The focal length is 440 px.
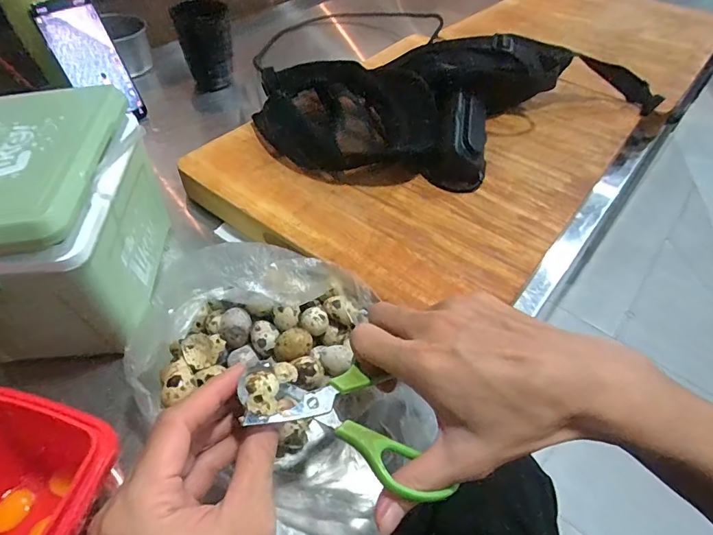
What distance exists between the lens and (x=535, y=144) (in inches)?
20.93

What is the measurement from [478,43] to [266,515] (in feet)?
1.733

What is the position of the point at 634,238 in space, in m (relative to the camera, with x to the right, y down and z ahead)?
(0.982, -0.103, 1.551)

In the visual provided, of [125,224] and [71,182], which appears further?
[125,224]

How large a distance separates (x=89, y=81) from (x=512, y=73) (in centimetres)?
52.4

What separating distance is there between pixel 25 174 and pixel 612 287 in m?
1.602

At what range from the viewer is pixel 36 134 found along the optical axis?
32.3 cm

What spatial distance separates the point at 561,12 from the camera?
82.2 centimetres

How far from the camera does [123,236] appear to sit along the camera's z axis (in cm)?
35.3

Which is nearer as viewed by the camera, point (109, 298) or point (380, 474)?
point (380, 474)

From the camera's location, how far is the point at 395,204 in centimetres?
45.2

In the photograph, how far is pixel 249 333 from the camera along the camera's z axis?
353mm

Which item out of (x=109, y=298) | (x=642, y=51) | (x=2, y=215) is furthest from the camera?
(x=642, y=51)

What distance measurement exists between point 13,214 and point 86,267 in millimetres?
52

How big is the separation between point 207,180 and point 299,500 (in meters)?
0.328

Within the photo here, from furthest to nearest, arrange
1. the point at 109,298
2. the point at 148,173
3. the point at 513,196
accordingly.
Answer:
the point at 513,196 > the point at 148,173 > the point at 109,298

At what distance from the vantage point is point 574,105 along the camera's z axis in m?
0.581

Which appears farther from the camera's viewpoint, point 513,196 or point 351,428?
point 513,196

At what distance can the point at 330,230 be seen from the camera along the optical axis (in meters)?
0.419

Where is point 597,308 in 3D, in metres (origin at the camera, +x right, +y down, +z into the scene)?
(0.799, 0.135, 1.456)

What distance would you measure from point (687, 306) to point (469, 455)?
5.214ft

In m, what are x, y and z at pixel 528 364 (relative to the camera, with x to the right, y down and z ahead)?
(0.096, 0.054, 0.244)

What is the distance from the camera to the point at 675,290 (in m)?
1.483
